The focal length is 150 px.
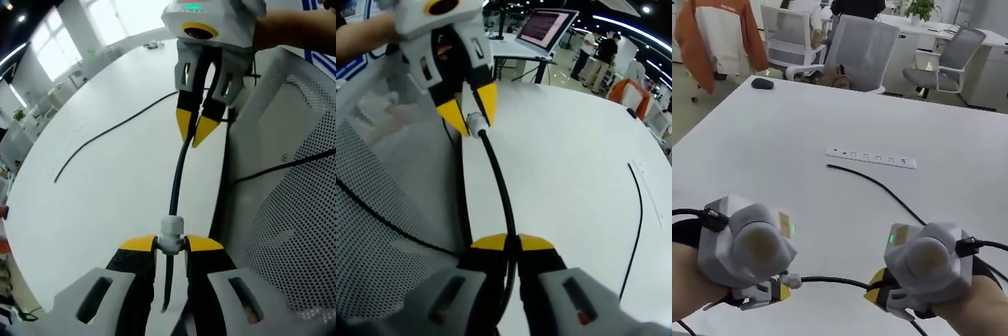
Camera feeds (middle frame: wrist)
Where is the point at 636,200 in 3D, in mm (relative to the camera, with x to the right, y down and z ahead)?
(394, 96, 299)

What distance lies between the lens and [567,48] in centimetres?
382.3

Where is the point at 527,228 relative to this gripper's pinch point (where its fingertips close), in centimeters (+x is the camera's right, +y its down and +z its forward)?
(2.8, 4.1, 11.4)

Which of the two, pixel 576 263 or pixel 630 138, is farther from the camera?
pixel 630 138

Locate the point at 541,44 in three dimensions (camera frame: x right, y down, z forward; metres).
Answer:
(0.137, -0.479, 0.409)

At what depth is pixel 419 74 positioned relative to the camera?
0.329ft

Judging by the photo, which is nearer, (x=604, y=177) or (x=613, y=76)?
(x=604, y=177)

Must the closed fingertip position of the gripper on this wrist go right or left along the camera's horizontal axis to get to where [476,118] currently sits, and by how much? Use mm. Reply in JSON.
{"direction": "left", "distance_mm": 42}

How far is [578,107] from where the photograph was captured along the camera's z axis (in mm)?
517

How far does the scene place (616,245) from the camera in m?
0.22

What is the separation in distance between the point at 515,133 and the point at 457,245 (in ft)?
0.93

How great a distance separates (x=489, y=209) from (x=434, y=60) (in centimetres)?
23.2

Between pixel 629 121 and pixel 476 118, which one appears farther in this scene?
pixel 629 121

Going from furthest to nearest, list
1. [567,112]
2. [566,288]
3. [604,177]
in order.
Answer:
[567,112] > [604,177] > [566,288]

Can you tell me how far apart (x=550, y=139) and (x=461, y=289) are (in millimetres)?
381

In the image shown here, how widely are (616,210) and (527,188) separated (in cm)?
23.8

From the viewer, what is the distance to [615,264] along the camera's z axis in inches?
7.80

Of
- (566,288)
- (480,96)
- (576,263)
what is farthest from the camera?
(576,263)

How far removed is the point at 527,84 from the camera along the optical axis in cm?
55.2

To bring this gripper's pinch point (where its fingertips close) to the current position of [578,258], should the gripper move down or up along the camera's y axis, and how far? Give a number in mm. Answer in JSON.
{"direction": "down", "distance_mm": 105}

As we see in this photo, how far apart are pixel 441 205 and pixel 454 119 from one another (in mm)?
150

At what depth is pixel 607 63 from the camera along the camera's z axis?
2.05 meters

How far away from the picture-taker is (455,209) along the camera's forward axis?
24.7 cm

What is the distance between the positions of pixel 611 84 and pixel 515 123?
145.90 inches

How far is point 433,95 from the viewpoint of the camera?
11.9cm

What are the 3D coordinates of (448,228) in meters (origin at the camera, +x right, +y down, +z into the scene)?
(-0.090, 0.094, 0.209)

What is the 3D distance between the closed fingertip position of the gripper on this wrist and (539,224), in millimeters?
135
